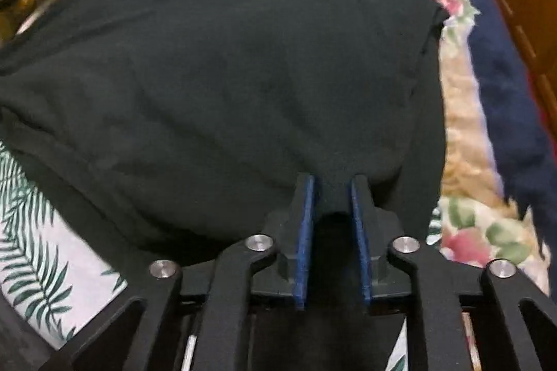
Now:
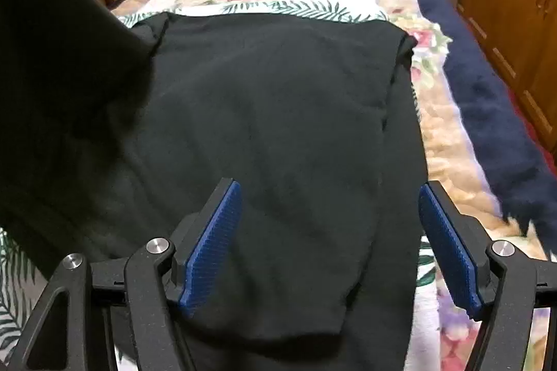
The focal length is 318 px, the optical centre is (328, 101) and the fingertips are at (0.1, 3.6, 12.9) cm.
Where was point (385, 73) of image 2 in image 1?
[417, 42]
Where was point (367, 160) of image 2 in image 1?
[392, 125]
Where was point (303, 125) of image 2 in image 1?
[329, 85]
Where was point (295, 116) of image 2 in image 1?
[322, 75]
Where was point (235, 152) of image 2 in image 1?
[260, 104]
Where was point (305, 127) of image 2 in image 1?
[331, 87]
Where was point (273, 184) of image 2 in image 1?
[300, 138]
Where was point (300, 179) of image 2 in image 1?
[326, 136]
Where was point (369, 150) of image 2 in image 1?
[396, 116]
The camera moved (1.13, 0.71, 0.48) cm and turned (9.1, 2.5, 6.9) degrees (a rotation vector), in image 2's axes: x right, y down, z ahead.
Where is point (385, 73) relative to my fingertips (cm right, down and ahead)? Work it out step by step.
Match in image 1: (417, 42)
Lens distortion: too large to triangulate
Estimated depth: about 25.1 cm
Right of the camera = (x - centre x) * depth / focal length = (385 - 328) * 25.1 / 318 = 4.5 cm
Down from the camera = (y - centre y) * depth / focal length = (73 - 101) * 25.1 / 318 = -2.2 cm
From the fingertips = (right, down, depth) - fingertips = (4.5, -2.2, 25.1) - (0.1, 3.6, 12.9) = (4.4, -5.8, 12.2) cm
Between the fingers? no
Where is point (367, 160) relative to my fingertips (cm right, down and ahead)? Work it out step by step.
Match in image 1: (392, 125)
Lens distortion: small
Without the rotation = (392, 125) rotated by (-9.1, -2.5, -6.9) degrees = (385, 169)
Shift in x = 385 - 367 = 18 px
Pixels from centre = 385 - 328 = 57 px
Depth = (focal length * move right - pixels from centre * move ahead) / shift = (318 * 1.13 - 57 * 0.48) / 18 = (359.34 - 27.36) / 18 = 331.98 / 18 = 18.4 cm
Right of the camera = (x - centre x) * depth / focal length = (367 - 328) * 18.4 / 318 = 2.3 cm
Down from the camera = (y - centre y) * depth / focal length = (160 - 101) * 18.4 / 318 = 3.4 cm
From the fingertips = (right, down, depth) - fingertips = (2.3, 3.4, 18.4) - (0.1, 3.6, 12.9) = (2.2, -0.2, 5.5) cm
Between the fingers? no
